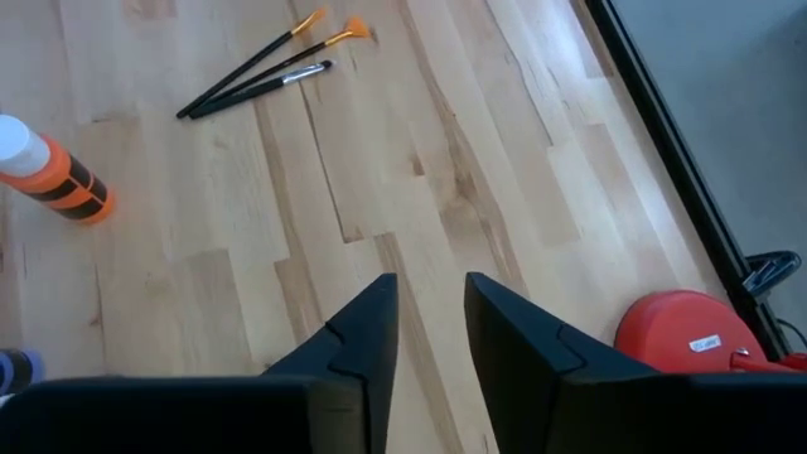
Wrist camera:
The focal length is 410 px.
To sit at the horizontal centre of the frame, the orange white-capped bottle should move right.
To avoid the white cap at pixel column 23, row 146, the gripper should sidestep right.
